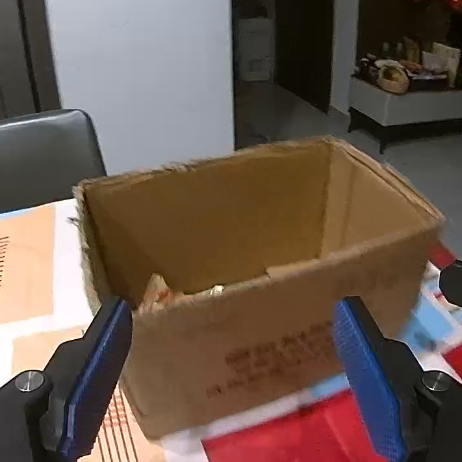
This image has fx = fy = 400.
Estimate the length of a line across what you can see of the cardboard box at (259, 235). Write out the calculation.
Actual size ≈ 19.9 cm
Edges: (235, 153), (303, 386)
Apparent size = sqrt((303 - 235)^2 + (386 - 153)^2) = 243 px
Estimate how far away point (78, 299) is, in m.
0.398
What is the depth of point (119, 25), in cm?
114.7
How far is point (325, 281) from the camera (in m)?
0.225
